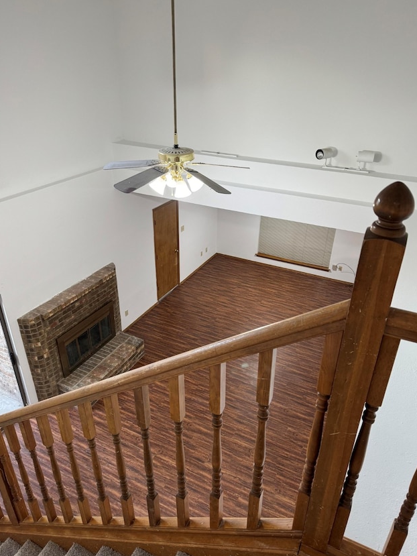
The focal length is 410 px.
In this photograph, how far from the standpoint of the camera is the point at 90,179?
5325 mm

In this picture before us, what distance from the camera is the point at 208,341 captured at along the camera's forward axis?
6.85m

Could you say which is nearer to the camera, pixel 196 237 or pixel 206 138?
pixel 206 138

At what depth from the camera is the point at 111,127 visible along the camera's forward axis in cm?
553

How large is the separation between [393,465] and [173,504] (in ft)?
10.5

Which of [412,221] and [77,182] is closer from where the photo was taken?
[412,221]

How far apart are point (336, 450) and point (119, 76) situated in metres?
5.53

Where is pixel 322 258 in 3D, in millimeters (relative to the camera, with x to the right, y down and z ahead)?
(2550, -434, 9115)

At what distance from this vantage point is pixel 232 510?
4124 millimetres

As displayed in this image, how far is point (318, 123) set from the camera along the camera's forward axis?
4310mm

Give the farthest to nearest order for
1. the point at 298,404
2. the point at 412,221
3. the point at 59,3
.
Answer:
1. the point at 298,404
2. the point at 59,3
3. the point at 412,221

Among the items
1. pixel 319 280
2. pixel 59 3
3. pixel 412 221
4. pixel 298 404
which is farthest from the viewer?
pixel 319 280

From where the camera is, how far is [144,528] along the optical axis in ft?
5.25

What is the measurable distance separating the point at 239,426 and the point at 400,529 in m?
4.24

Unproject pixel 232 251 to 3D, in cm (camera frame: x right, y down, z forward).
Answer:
(58, -64, 1001)

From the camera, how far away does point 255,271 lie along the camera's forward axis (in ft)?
30.9

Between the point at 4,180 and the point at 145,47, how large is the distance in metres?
2.42

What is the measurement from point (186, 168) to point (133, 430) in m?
3.44

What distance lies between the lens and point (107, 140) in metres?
5.53

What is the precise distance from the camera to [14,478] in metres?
2.22

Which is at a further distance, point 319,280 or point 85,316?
point 319,280

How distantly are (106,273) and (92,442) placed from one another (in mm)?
4405

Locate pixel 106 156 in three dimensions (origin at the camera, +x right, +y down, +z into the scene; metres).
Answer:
(-1.39, -1.66, 5.60)
